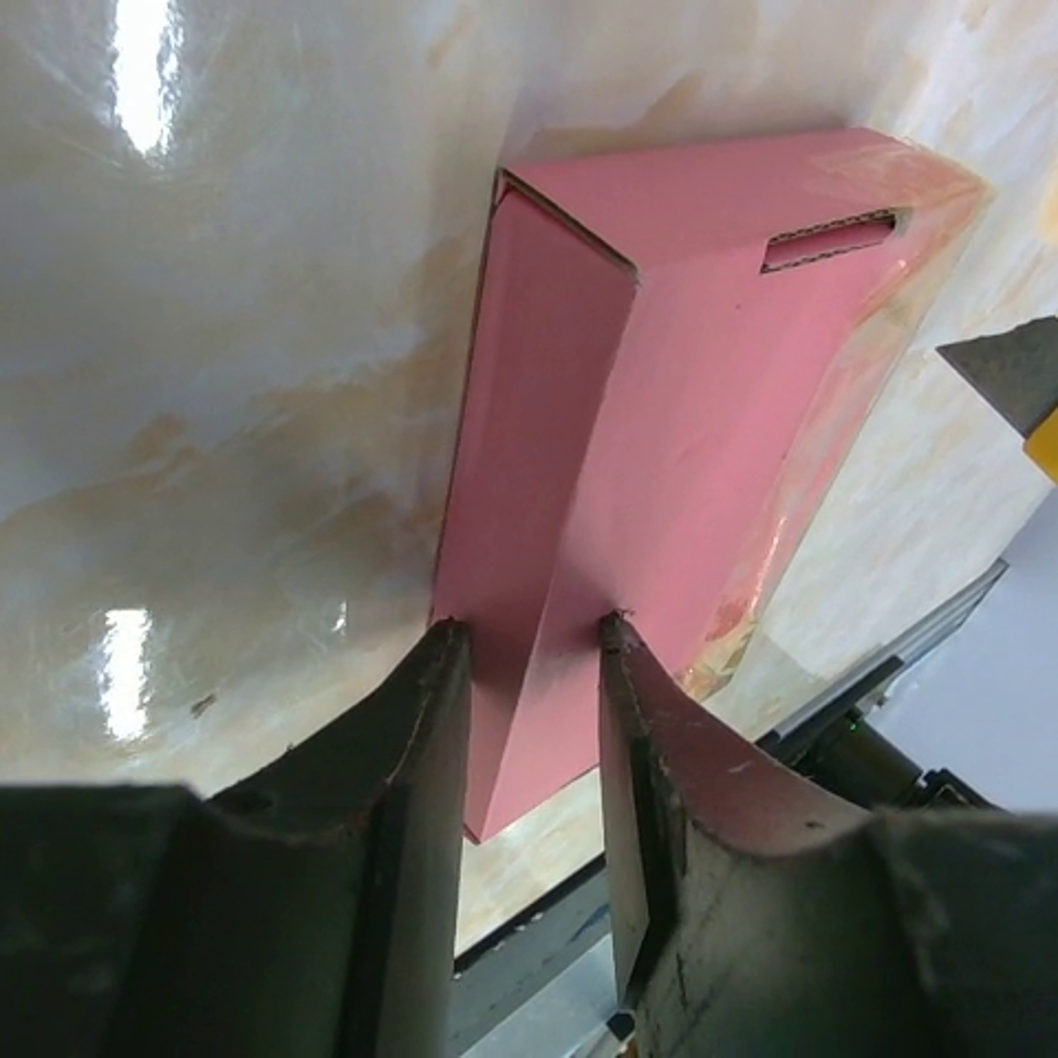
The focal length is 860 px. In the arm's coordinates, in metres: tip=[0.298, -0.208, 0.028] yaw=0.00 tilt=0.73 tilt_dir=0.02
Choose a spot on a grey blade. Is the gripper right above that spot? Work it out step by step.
Grey blade: pixel (1032, 369)
Where the gripper would land: (532, 641)
Offset right in the image ≈ 0.086 m
Offset up in the image ≈ 0.031 m
Image right, in the arm's axes = (cos(yaw), sin(yaw)) = (cos(0.00), sin(0.00)) = (1.000, 0.000)
Image up, in the arm's axes = (-sin(yaw), cos(yaw)) = (0.000, 1.000)
Move = offset right × image right + offset up × image up = 0.086 × (1.000, 0.000) + 0.031 × (0.000, 1.000) = (0.086, 0.031) m
Target = tip + move = (0.298, -0.208) + (0.086, 0.031) = (0.384, -0.177) m
Length of the move = √(0.086² + 0.031²) = 0.091 m
Lined up (within 0.02 m)? 0.091 ≥ 0.02, so no
